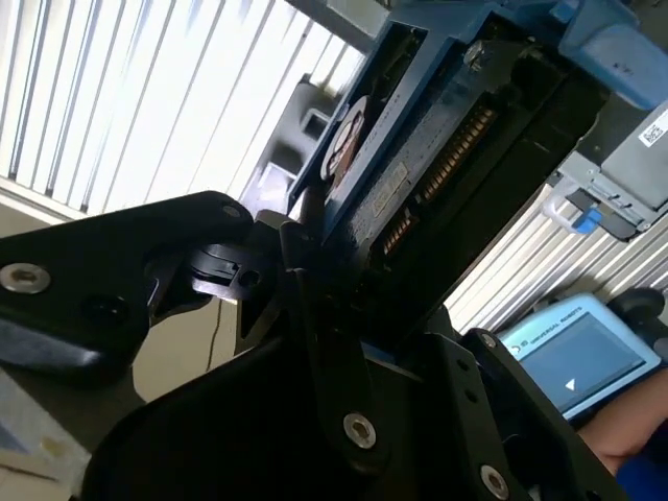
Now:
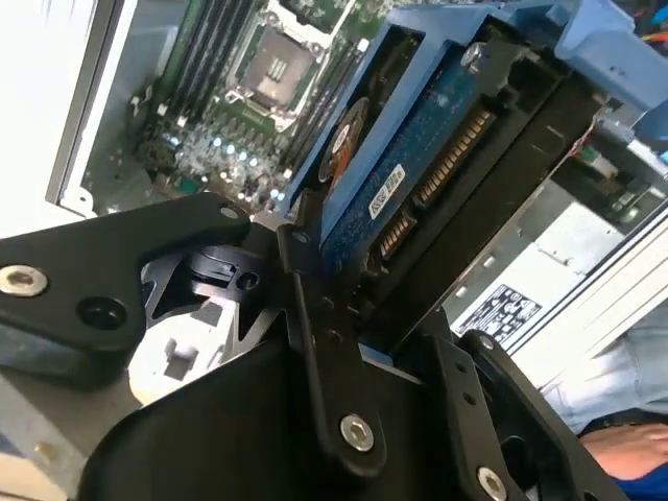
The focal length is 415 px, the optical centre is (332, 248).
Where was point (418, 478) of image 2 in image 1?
on the gripper
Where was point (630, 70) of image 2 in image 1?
moved
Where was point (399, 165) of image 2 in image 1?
moved
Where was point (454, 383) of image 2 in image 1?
on the gripper
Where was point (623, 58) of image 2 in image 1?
moved
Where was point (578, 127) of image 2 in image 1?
on the gripper
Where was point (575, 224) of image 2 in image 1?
out of view
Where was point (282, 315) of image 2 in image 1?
on the gripper
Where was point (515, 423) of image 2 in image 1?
on the gripper
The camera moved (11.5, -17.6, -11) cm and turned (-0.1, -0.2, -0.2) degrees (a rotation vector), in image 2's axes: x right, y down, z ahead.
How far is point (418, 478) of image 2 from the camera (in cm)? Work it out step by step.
In image 1: it moves with the camera, so can't triangulate
Depth by eye ≈ 7.2 cm
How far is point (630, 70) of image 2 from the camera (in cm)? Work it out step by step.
In image 1: it moved, so can't triangulate
Depth by eye ≈ 7.5 cm
